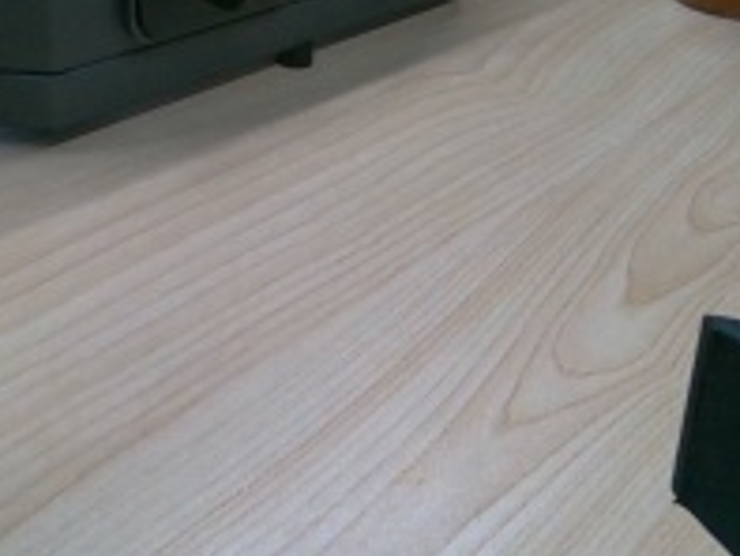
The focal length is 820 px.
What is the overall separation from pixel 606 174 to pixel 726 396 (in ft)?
0.802

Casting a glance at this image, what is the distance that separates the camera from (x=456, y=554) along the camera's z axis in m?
0.181

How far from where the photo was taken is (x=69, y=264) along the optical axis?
0.780 ft

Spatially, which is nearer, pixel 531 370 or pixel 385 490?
pixel 385 490

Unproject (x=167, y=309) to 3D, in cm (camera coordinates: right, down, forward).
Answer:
(-5.8, 0.9, 22.9)

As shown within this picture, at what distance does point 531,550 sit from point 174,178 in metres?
0.173

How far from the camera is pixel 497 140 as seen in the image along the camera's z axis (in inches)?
13.45

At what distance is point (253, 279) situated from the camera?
246mm

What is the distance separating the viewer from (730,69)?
43.8cm

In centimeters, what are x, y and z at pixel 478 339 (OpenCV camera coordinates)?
(3.0, 1.8, 24.1)

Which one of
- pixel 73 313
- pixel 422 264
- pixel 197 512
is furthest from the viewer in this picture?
pixel 422 264

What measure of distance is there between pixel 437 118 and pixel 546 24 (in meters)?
0.141

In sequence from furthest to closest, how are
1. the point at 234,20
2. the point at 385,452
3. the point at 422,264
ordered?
1. the point at 234,20
2. the point at 422,264
3. the point at 385,452

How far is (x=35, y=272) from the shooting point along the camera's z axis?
23.2 centimetres

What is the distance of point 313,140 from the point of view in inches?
12.64

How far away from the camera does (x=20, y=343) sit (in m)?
0.208

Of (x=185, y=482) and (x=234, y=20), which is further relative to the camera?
(x=234, y=20)

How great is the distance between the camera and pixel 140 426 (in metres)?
0.193

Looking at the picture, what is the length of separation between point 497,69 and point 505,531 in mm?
263

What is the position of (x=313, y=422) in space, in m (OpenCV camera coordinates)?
(-0.015, 0.036, 0.204)

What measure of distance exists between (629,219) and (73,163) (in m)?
0.198

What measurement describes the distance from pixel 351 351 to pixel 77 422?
0.077 metres
